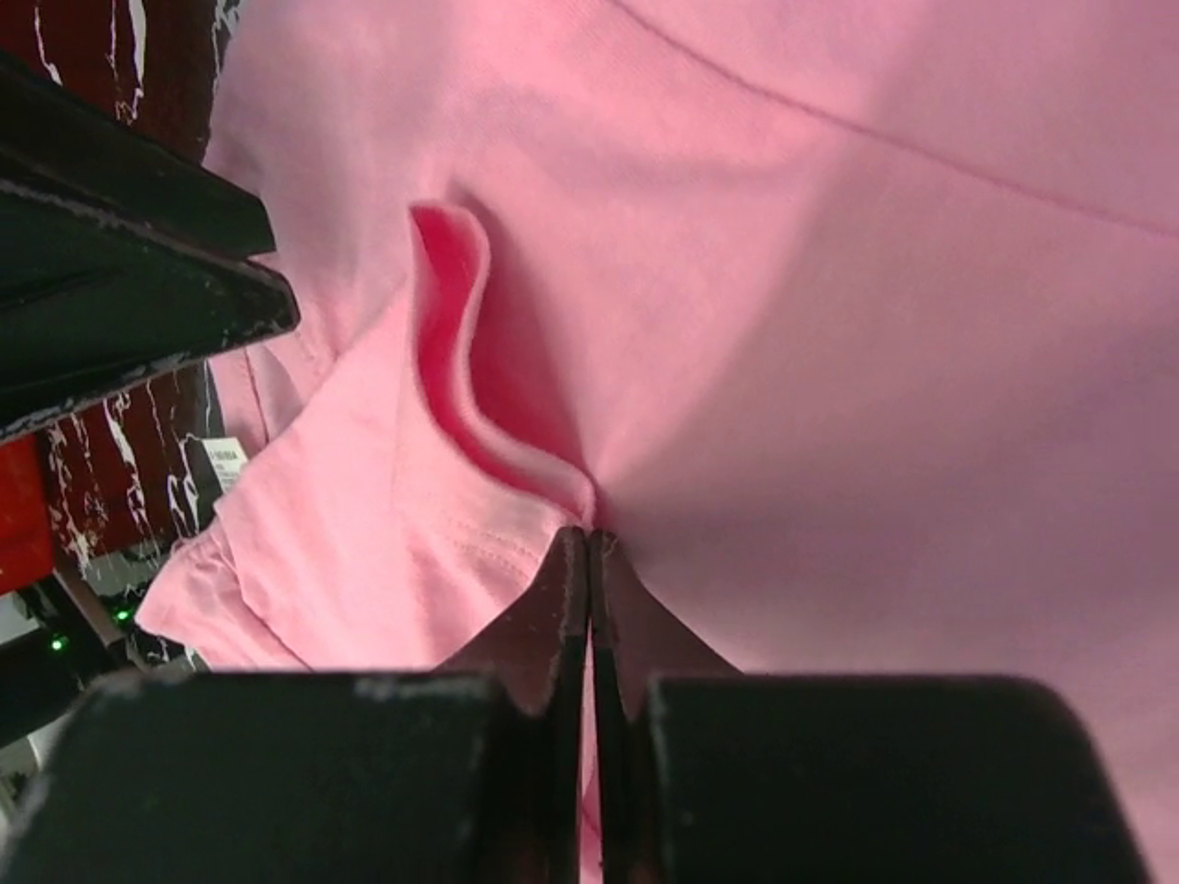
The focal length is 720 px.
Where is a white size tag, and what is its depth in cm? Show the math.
Position in the image: (227, 455)
Edges: (219, 439), (237, 479)
Size in the image = sqrt((237 - 219)^2 + (479 - 439)^2) = 44 px
Real size: about 1.5 cm
Distance = focal length * real size / size in the image = 720 * 1.5 / 44 = 24.5 cm
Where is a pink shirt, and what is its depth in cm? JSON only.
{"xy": [783, 293], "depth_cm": 11.3}
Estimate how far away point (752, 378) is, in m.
0.121
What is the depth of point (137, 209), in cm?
17.4
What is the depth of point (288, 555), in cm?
23.1
